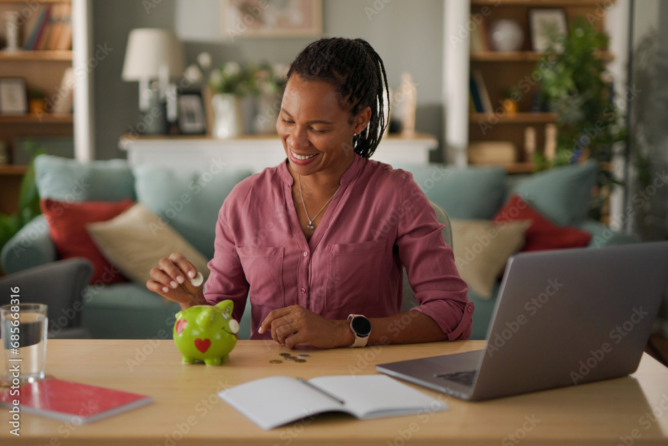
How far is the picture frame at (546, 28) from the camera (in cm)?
447.3
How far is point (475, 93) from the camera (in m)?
4.434
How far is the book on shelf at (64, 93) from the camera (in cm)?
438.3
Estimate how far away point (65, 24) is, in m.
4.301
